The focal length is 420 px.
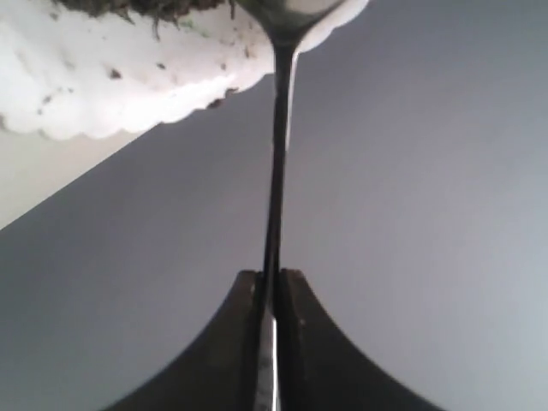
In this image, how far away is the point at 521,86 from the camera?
2.174ft

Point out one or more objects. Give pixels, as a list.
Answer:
- pot [86, 77]

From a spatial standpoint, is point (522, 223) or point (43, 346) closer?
point (522, 223)

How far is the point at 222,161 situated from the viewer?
722 mm

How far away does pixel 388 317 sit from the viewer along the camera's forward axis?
0.694 metres

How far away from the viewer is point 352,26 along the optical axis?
680mm

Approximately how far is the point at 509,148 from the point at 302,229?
349mm

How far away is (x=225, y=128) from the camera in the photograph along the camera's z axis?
2.350 ft

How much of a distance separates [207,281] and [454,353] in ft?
1.374

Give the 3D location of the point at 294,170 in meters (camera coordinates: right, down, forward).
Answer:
(0.036, -0.028, 0.706)

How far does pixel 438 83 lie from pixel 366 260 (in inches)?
12.07

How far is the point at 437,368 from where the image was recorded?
68.2 centimetres

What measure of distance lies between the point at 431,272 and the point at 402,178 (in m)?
0.158

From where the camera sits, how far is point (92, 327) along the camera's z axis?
77.6cm

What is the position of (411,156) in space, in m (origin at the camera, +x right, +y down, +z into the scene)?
(0.224, -0.051, 0.683)

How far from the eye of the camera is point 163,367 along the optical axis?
759 millimetres
